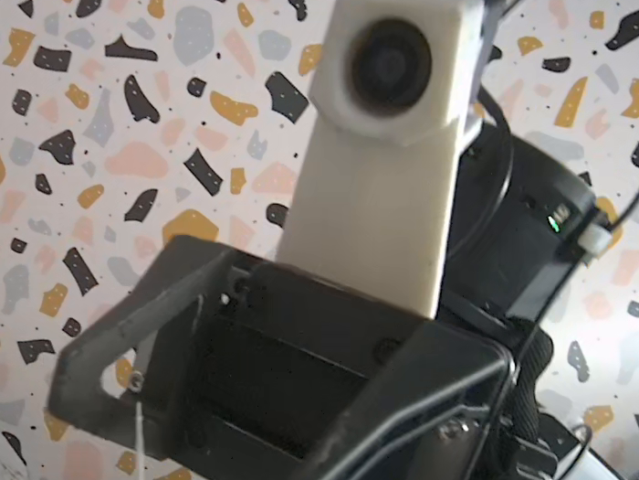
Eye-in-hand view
Operator: What's the depth to the point at (591,116) in m?
Robot: 0.800 m
Operator: Guess how far the point at (488,292) is from the lens. (Unit: m)
Robot: 0.246 m
Operator: Out of the point at (329,298) and the point at (148,15), which is closer in?
Robot: The point at (329,298)
Operator: Tell me the distance from the viewpoint to the point at (182,430). (Unit: m)
Robot: 0.174 m
Operator: Which object lies further away from the lens, the point at (42,442) or the point at (371,114)?
Robot: The point at (42,442)
